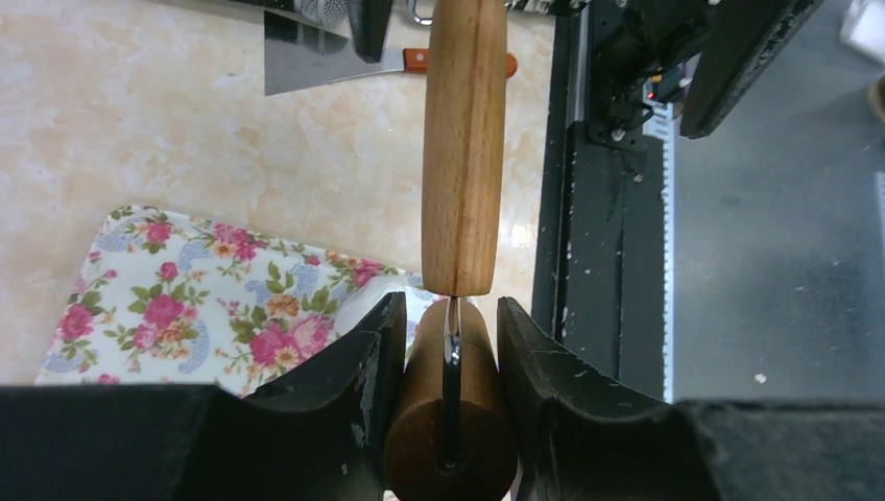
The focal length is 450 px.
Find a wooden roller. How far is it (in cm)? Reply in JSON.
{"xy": [469, 30], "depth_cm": 12.4}
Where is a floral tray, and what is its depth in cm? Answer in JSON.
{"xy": [207, 300], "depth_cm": 34.6}
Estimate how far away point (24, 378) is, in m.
0.307
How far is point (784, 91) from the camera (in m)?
0.594
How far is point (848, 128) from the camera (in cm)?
61.6
